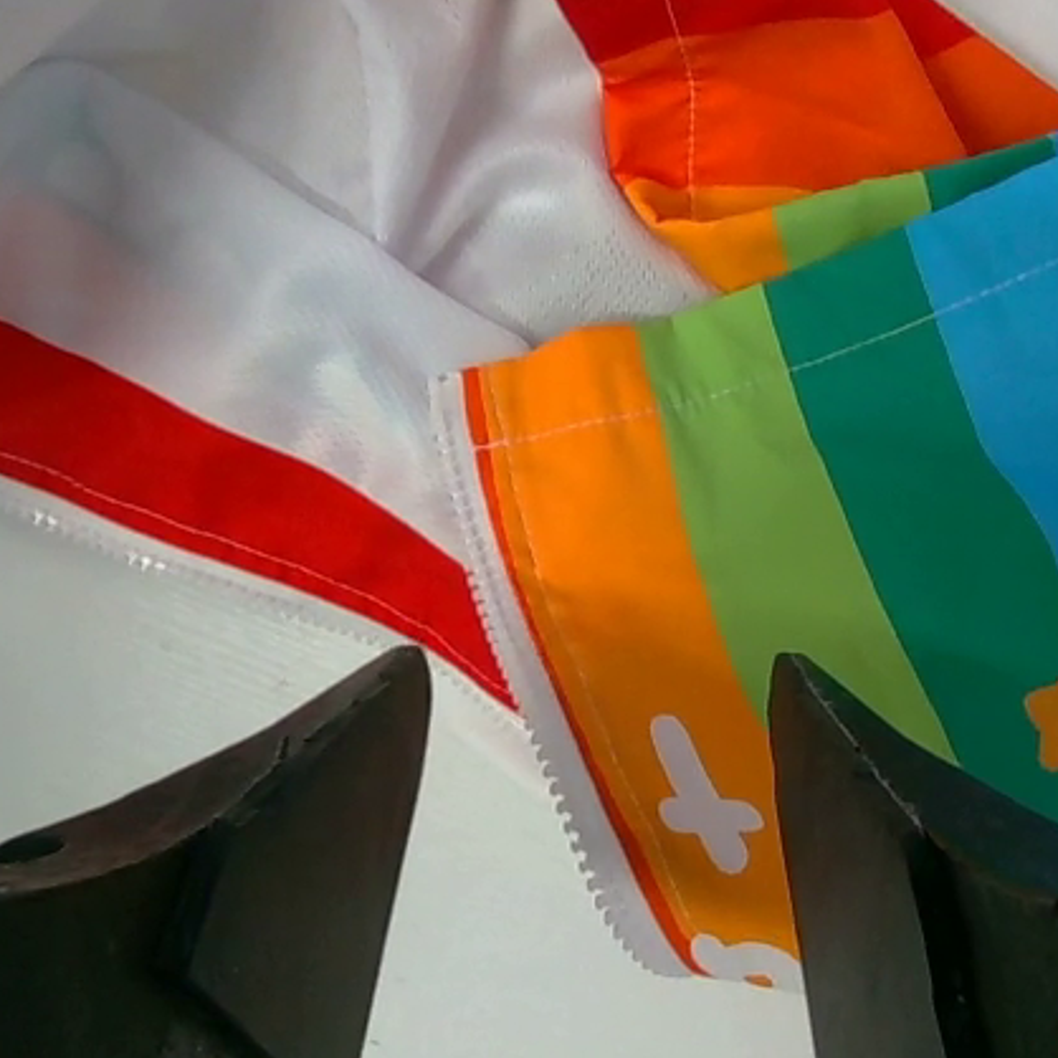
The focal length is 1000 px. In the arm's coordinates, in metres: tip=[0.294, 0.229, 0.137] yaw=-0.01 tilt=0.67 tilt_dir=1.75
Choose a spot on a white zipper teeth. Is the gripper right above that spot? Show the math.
White zipper teeth: pixel (494, 598)
Spot straight below the gripper: (649, 581)
Offset right in the image: about -0.033 m
Offset up in the image: about -0.005 m
Image right, in the arm's axes = (cos(yaw), sin(yaw)) = (cos(-0.01), sin(-0.01)) = (1.000, -0.010)
Image up, in the arm's axes = (-sin(yaw), cos(yaw)) = (0.010, 1.000)
Move = offset right * image right + offset up * image up = -0.033 * (1.000, -0.010) + (-0.005) * (0.010, 1.000) = (-0.033, -0.005) m
New position = tip + move = (0.294, 0.229) + (-0.033, -0.005) = (0.261, 0.224) m
Length of the move = sqrt((-0.033)^2 + (-0.005)^2) = 0.033 m
Lined up (within 0.02 m)? 0.033 >= 0.02, so no
